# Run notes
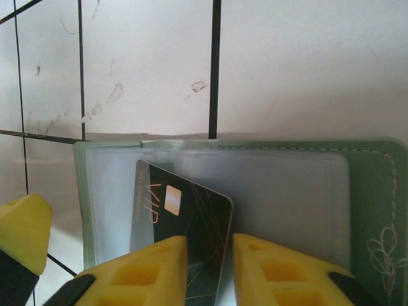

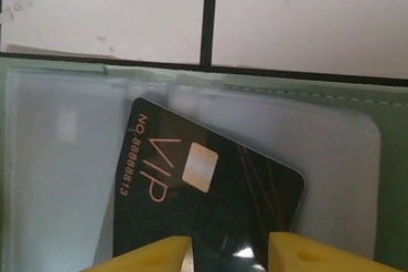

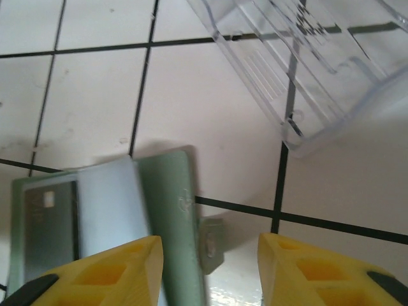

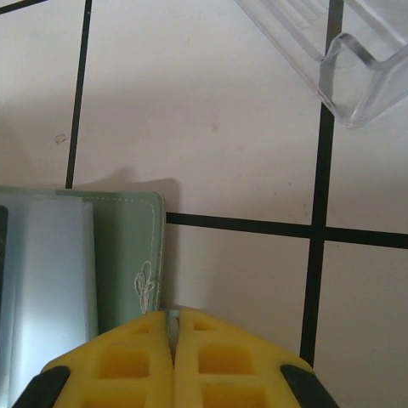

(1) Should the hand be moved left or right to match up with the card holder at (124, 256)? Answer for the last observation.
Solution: left
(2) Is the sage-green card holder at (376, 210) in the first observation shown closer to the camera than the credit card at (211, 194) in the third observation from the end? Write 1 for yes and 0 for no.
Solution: 1
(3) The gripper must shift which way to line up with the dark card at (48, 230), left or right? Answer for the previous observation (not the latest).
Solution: left
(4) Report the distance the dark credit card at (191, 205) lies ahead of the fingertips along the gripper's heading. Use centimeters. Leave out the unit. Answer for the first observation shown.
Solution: 1.5
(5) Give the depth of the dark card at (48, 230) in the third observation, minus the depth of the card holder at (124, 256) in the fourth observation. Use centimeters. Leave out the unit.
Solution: 5.3
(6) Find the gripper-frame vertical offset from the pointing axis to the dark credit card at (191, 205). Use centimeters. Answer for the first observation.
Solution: 0.9 up
